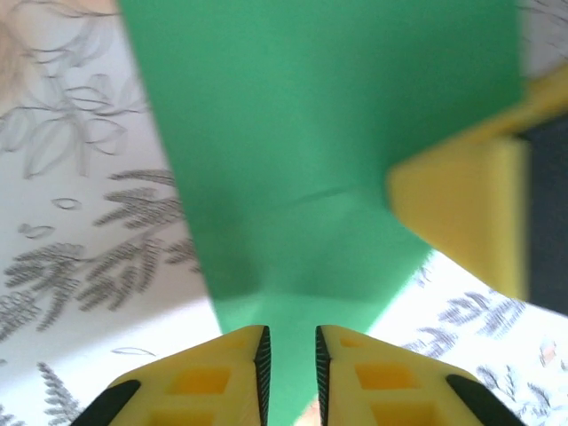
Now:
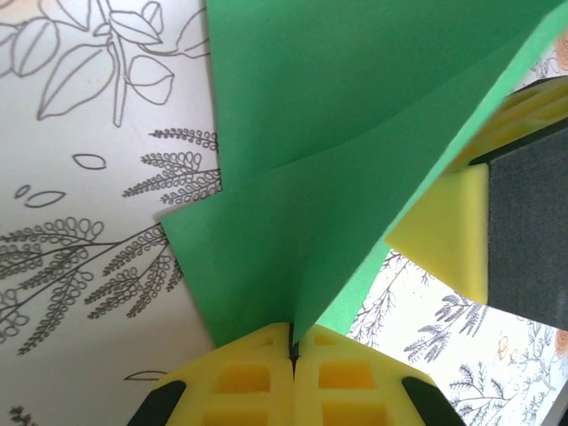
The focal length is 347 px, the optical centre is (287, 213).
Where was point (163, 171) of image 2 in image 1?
[124, 205]
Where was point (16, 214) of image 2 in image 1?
[20, 243]
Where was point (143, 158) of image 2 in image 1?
[106, 196]
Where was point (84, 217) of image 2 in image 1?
[68, 242]
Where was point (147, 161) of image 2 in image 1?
[110, 199]
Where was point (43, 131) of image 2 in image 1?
[29, 186]
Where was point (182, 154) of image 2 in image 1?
[137, 190]
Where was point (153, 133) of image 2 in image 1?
[111, 177]
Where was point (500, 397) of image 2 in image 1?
[544, 402]
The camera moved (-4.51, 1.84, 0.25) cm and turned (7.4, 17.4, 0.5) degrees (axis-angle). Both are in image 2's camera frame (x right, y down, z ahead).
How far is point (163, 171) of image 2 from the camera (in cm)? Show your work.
In image 1: (124, 205)
Lens distortion: small
With the camera's turn undone = (124, 205) rotated by (-7.4, -17.4, -0.5) degrees = (-33, 256)
Parallax in x = -33 − 163 = -196 px
Pixels from centre = -33 − 287 = -320 px
Depth = (focal length × move right − pixels from centre × move ahead) / parallax = (347 × (-4.51) − (-320) × 0.25) / (-196) = (-1564.97 − (-80)) / (-196) = -1484.97 / (-196) = 7.6 cm
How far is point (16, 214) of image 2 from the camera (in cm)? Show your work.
In image 1: (20, 243)
Lens distortion: small
With the camera's turn undone = (20, 243) rotated by (-7.4, -17.4, -0.5) degrees = (-219, 314)
Parallax in x = -219 − 16 = -235 px
Pixels from centre = -219 − 287 = -506 px
Depth = (focal length × move right − pixels from centre × move ahead) / parallax = (347 × (-4.51) − (-506) × 0.25) / (-235) = (-1564.97 − (-126.5)) / (-235) = -1438.47 / (-235) = 6.1 cm
